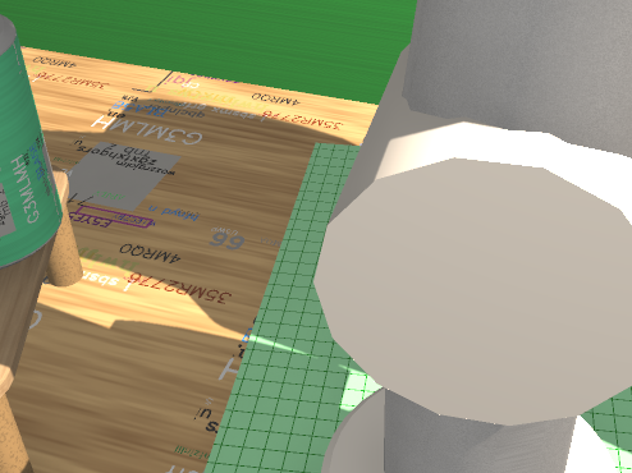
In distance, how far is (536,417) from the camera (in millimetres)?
262

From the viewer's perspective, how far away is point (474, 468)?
0.310 m

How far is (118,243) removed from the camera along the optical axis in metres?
0.564

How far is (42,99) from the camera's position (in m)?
0.711

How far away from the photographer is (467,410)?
268 millimetres

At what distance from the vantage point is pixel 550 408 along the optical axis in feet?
0.847

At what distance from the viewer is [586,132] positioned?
0.721 feet

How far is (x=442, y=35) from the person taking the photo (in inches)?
8.83

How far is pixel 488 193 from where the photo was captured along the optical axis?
0.217 m
